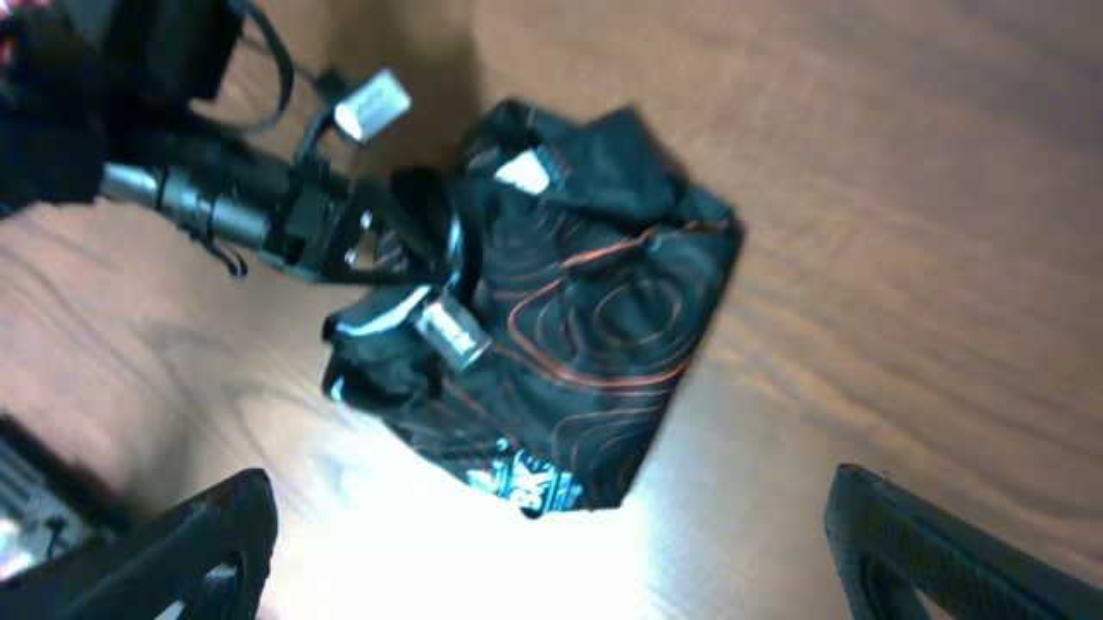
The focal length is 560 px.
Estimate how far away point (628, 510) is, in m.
0.371
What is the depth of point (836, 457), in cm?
33.1
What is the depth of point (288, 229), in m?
0.289
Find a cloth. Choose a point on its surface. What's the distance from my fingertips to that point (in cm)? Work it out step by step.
Where the fingertips would meet: pixel (545, 512), depth ≈ 9.5 cm
Cloth: pixel (610, 250), depth ≈ 34.2 cm
Forward = object depth − fingertip depth = 34.2 − 9.5 = 24.7 cm
Right of the fingertips ≈ 4.0 cm
Down from the fingertips ≈ -6.9 cm
Distance = √(forward² + right² + down²) = √(24.7² + 4.0² + (-6.9)²) = 26.0 cm
